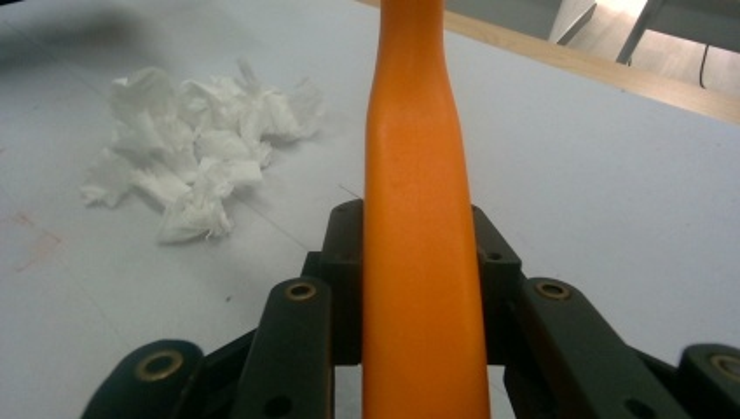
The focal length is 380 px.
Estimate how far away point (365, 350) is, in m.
0.07
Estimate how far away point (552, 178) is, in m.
0.25
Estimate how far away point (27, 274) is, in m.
0.20
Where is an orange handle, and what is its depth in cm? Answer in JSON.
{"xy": [424, 379], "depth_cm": 6.6}
